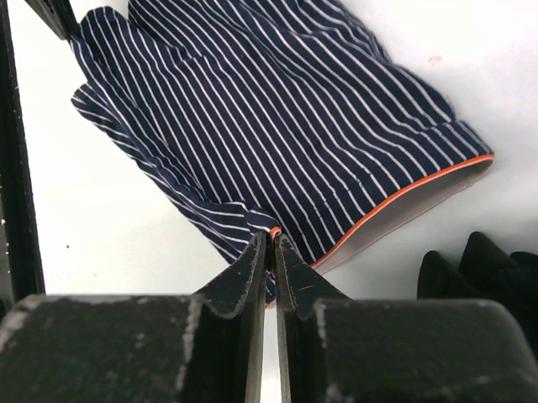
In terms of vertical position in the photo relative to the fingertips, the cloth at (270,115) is further up.
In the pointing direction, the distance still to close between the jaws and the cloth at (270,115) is 9.5 centimetres.
